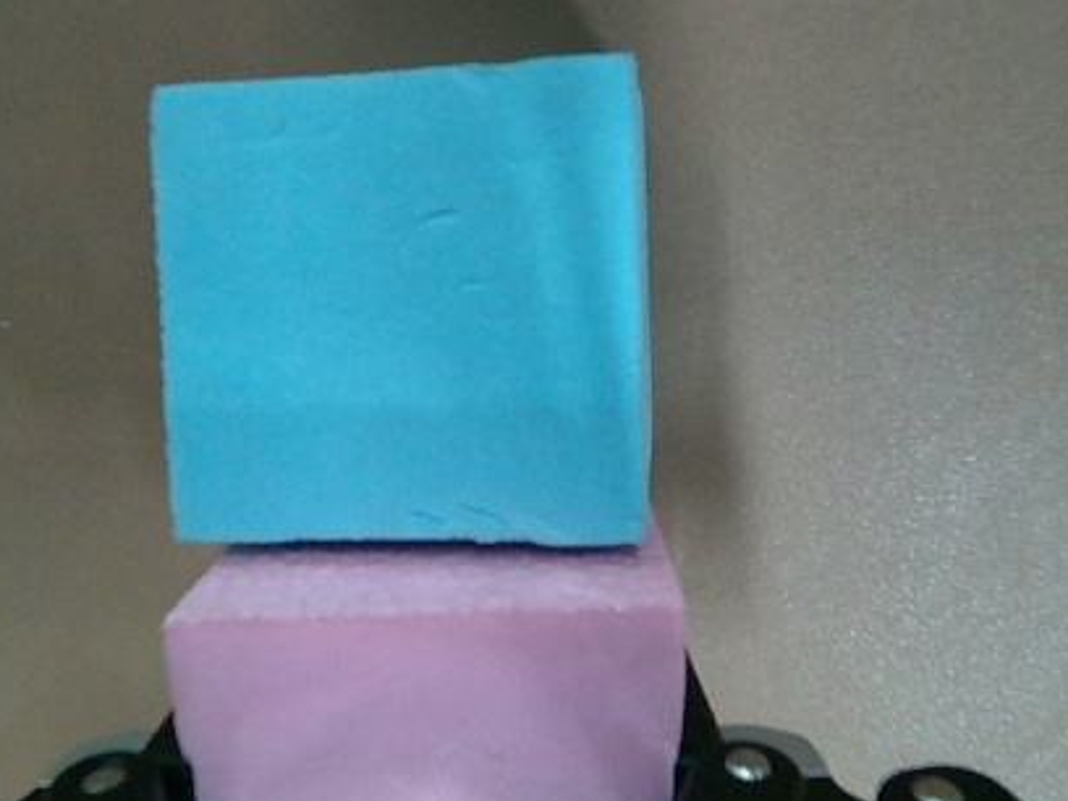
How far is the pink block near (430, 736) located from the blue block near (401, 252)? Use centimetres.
The distance from the pink block near (430, 736) to the blue block near (401, 252) is 5.5 cm.

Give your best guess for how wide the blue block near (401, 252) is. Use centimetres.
Side to side, the width of the blue block near (401, 252) is about 5.9 cm.

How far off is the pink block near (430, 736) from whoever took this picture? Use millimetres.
The pink block near (430, 736) has a depth from the camera of 110 mm.

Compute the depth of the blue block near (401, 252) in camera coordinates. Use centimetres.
The distance between the lens and the blue block near (401, 252) is 12.2 cm.

